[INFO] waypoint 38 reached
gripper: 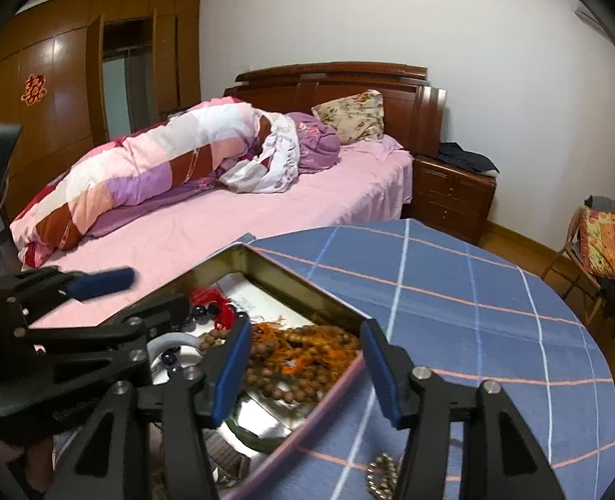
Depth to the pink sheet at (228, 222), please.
67.1 cm
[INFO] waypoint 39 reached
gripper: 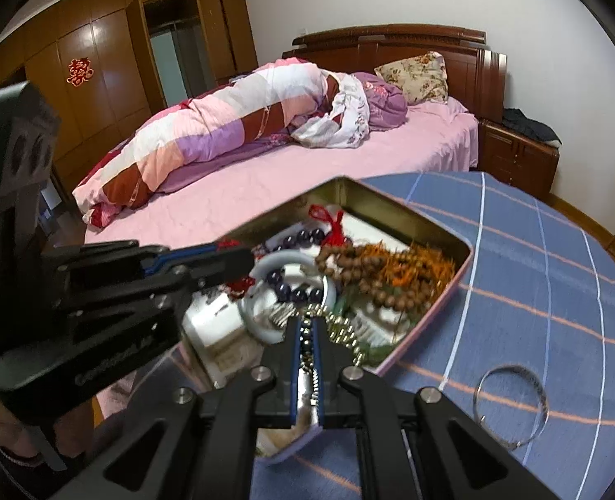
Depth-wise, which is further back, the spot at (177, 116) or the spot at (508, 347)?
the spot at (177, 116)
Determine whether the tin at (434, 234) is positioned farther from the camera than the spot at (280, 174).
no
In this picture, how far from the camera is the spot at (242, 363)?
16.1 cm
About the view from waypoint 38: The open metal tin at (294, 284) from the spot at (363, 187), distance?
80.6 cm
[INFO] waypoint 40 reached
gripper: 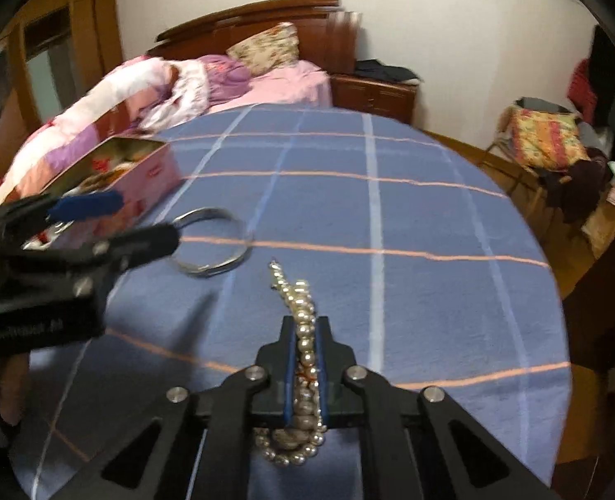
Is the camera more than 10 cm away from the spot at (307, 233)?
yes
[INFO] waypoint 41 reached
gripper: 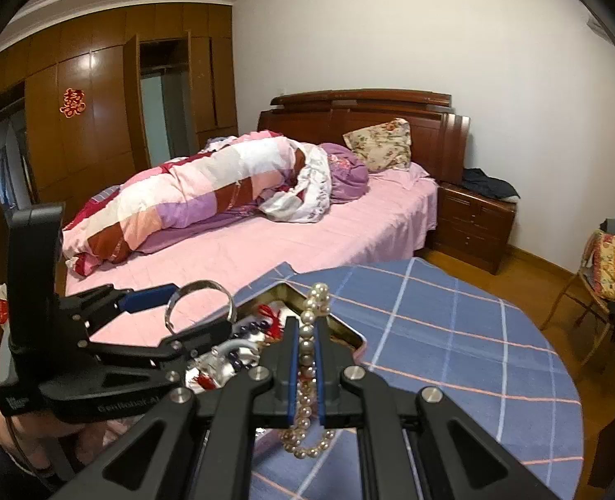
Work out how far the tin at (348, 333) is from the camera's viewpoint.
27.9 cm
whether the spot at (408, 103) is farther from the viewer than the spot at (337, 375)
yes
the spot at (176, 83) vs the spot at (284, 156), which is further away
the spot at (176, 83)
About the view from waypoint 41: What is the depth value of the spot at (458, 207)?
136.4 cm
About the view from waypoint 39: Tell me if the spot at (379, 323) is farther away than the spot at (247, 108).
no
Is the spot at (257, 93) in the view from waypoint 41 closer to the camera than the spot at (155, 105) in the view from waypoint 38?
no
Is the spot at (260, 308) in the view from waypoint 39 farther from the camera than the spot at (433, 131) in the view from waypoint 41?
no
